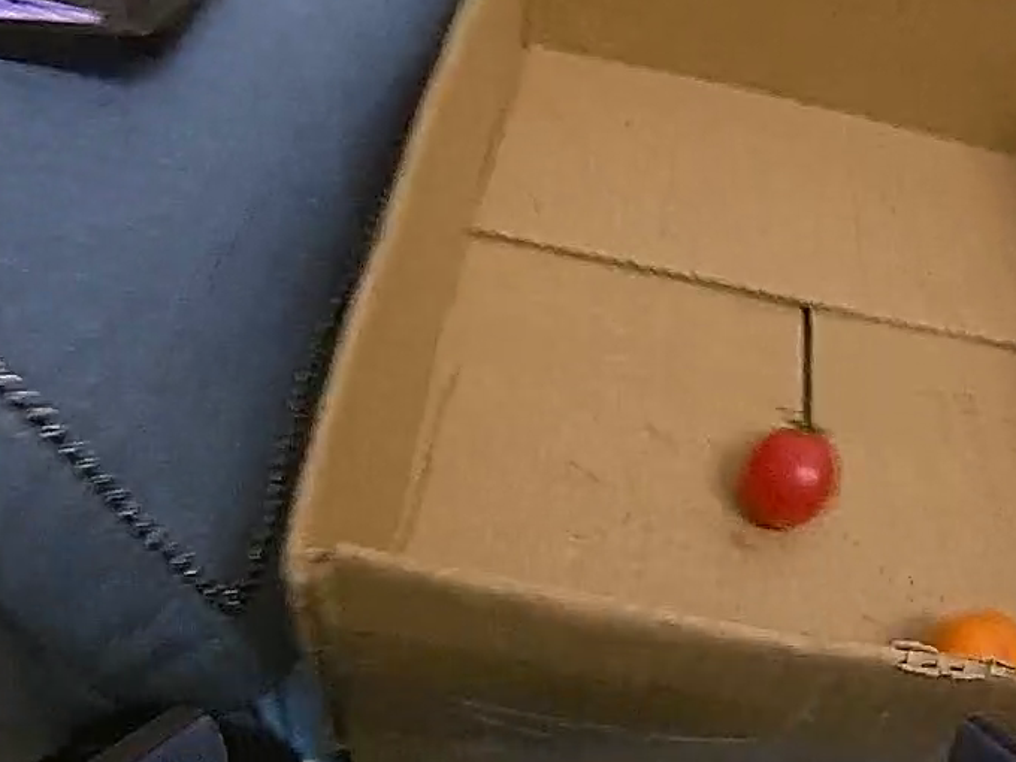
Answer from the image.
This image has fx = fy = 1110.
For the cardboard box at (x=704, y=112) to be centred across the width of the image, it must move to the left.
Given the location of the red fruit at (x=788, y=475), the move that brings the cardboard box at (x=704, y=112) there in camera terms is 0.012 m right, 0.158 m down and 0.130 m back.
